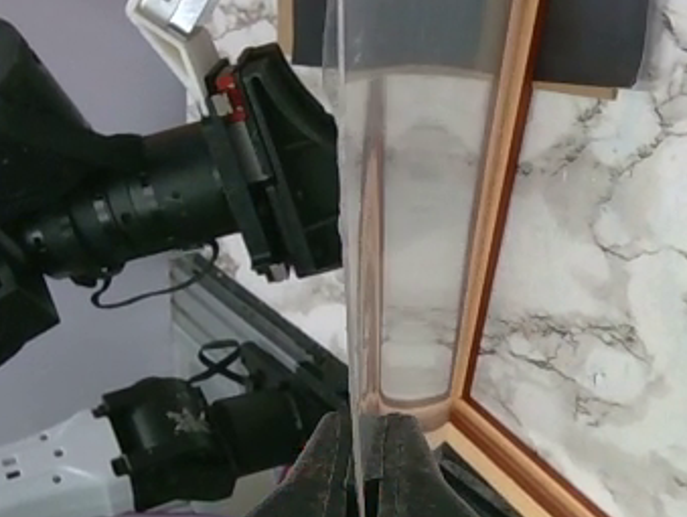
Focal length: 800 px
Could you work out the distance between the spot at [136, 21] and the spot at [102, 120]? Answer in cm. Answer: roughly 45.5cm
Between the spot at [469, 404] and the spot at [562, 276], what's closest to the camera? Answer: the spot at [562, 276]
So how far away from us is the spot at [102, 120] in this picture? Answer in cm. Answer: roughly 77.8cm
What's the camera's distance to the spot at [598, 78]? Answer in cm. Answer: roughly 33.4cm
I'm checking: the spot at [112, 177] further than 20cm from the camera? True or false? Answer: true
